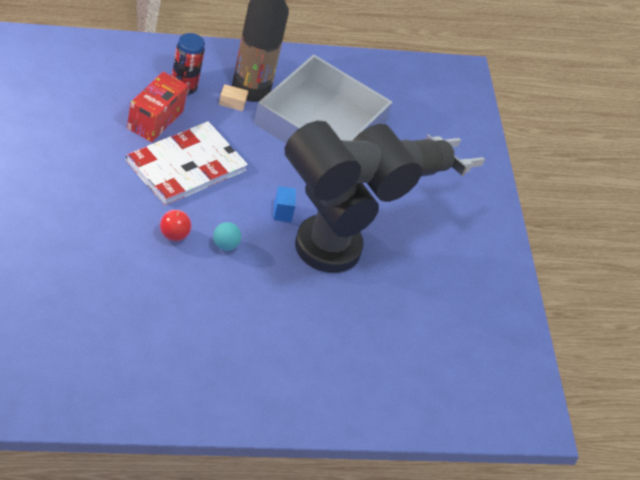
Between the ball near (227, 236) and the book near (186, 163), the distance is 24 centimetres.
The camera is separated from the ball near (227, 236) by 368 centimetres.
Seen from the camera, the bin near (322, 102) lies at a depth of 406 centimetres.
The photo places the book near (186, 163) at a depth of 383 centimetres.
